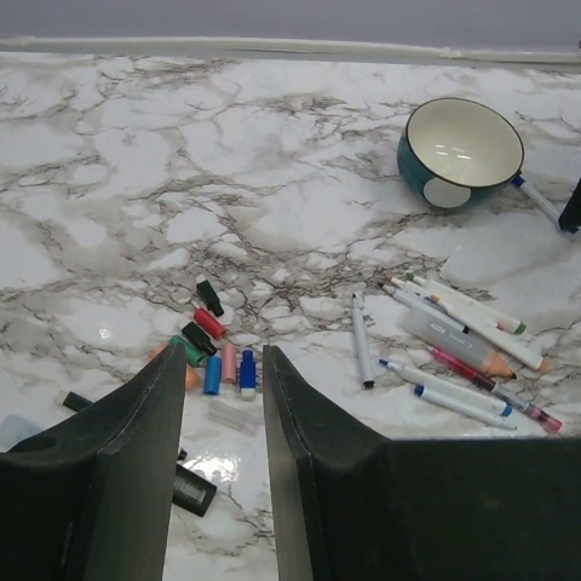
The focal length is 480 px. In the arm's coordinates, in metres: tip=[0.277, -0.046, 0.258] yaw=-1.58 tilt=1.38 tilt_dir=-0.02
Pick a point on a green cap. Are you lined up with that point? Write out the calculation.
Green cap: at (196, 357)
Spot straight below the gripper: (221, 474)
Offset right in the image ≈ -0.022 m
Offset up in the image ≈ 0.090 m
Image right, in the arm's axes = (cos(yaw), sin(yaw)) = (cos(-1.58), sin(-1.58)) = (-0.009, -1.000)
Image up, in the arm's axes = (-sin(yaw), cos(yaw)) = (1.000, -0.009)
Move = offset right × image right + offset up × image up = -0.022 × (-0.009, -1.000) + 0.090 × (1.000, -0.009) = (0.090, 0.021) m
Target = tip + move = (0.277, -0.046) + (0.090, 0.021) = (0.367, -0.025) m
Distance to move = √(0.090² + 0.021²) = 0.092 m
Lined up (within 0.02 m)? 0.092 ≥ 0.02, so no
